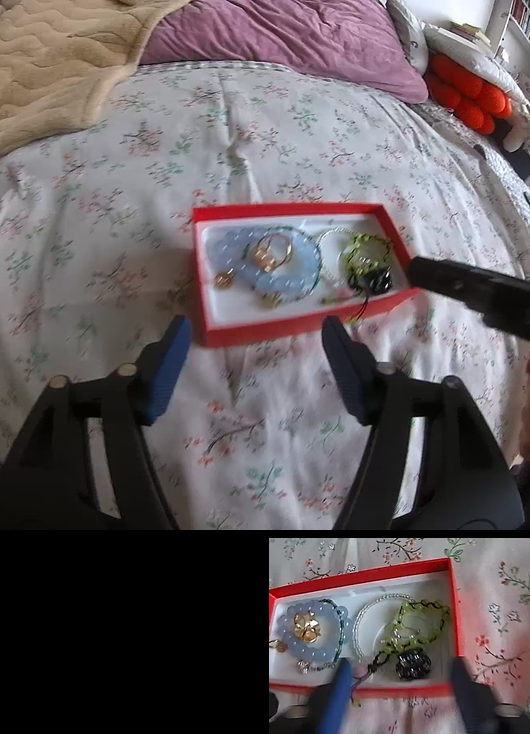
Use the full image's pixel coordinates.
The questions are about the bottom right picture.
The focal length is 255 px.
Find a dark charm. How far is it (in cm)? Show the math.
Pixel: (413, 665)
Opposite edges: (395, 667), (430, 661)
Size in pixels = √((430 - 395)² + (667 - 661)²) = 36 px
Real size ≈ 2.4 cm
Distance = focal length · real size / size in pixels = 255 · 2.4 / 36 = 17.0 cm
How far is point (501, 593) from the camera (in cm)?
21.2
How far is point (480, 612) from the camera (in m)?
0.212
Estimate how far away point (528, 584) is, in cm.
20.4
